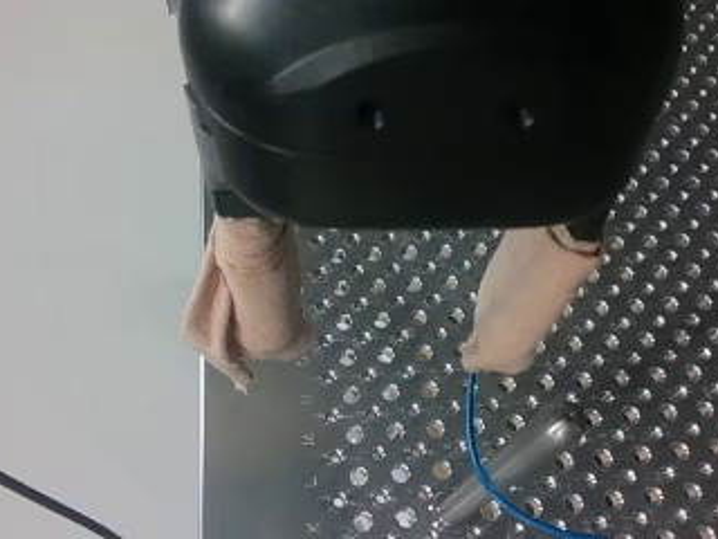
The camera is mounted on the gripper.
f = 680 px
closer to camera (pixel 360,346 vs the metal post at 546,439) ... the metal post at 546,439
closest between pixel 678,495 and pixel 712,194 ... pixel 678,495
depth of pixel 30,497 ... 12 inches
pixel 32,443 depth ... 13 inches
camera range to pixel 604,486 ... 13 inches
